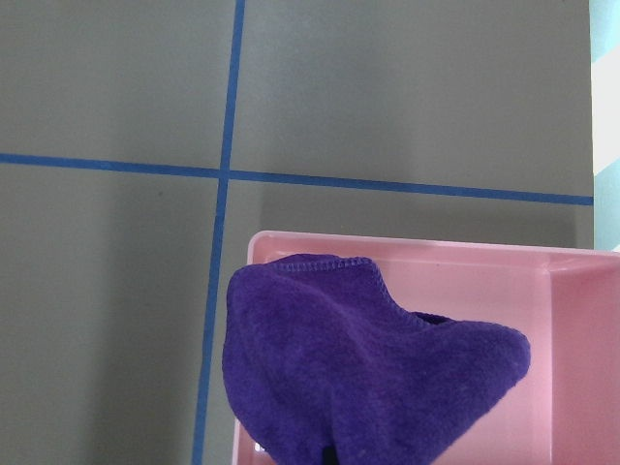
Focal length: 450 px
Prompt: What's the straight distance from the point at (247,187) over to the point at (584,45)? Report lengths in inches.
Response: 17.2

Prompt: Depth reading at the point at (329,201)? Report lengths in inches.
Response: 19.4

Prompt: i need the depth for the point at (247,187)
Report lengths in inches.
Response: 19.3

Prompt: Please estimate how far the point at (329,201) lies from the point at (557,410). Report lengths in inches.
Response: 12.7

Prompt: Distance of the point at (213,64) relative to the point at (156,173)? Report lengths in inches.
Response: 5.6

